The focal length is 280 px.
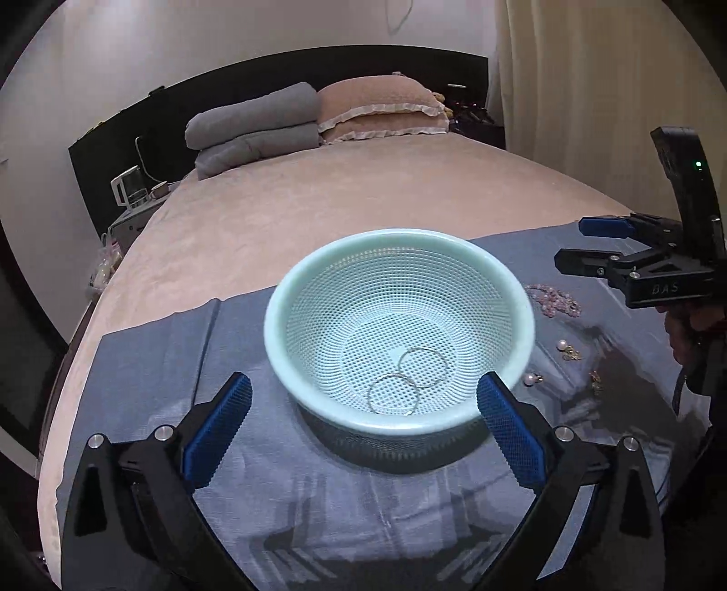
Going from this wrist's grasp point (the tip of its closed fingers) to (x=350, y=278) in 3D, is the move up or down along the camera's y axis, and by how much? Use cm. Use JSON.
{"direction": "up", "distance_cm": 5.2}

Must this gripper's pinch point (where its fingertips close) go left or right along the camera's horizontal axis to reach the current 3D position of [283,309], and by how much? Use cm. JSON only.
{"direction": "left", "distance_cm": 6.7}

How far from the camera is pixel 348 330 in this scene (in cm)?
30.1

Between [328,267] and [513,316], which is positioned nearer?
[513,316]

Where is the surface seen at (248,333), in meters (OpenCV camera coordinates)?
(-0.134, 0.046, 0.311)

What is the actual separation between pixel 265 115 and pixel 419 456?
131.5 centimetres

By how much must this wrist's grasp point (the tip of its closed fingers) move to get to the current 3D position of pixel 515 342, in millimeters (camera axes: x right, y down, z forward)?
(112, 0, 48)

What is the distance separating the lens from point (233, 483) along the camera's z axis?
179mm

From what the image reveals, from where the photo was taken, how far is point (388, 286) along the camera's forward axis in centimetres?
30.9

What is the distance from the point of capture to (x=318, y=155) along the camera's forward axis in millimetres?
996

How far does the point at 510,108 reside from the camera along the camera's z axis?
125.8 centimetres

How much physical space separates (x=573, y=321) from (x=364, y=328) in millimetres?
268

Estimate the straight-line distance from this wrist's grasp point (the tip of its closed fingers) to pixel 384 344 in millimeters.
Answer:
155

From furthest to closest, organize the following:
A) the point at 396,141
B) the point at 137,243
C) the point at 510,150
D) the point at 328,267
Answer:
the point at 510,150 > the point at 396,141 > the point at 137,243 > the point at 328,267

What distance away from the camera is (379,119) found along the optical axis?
119.8 centimetres

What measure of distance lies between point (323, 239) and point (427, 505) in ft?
1.327

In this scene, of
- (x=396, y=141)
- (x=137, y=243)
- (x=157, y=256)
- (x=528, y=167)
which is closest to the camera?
(x=157, y=256)

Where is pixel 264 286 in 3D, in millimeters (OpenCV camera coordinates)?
(-137, -12, 378)

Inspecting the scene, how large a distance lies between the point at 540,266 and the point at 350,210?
1.206 ft

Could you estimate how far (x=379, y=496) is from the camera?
0.172 meters

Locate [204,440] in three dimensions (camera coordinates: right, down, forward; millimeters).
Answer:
(-49, 45, 68)

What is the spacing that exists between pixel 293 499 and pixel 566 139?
5.665 ft

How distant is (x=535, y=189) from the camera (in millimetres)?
606

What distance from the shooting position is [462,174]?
689 mm

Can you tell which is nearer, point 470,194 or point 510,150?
point 470,194

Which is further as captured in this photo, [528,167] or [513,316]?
[528,167]

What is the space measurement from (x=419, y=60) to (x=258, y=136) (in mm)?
1166
